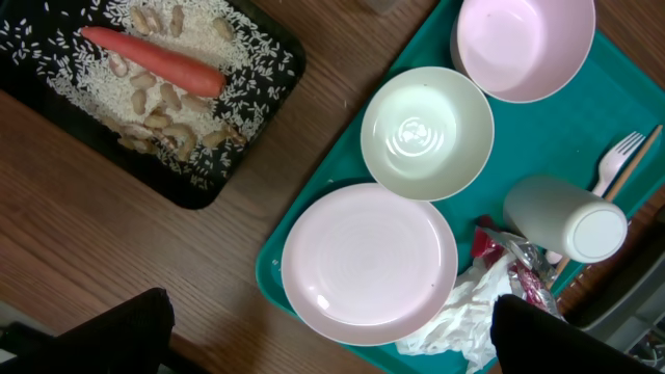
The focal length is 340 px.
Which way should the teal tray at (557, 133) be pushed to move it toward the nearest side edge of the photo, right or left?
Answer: right
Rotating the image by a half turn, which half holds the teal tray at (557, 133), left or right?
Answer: left
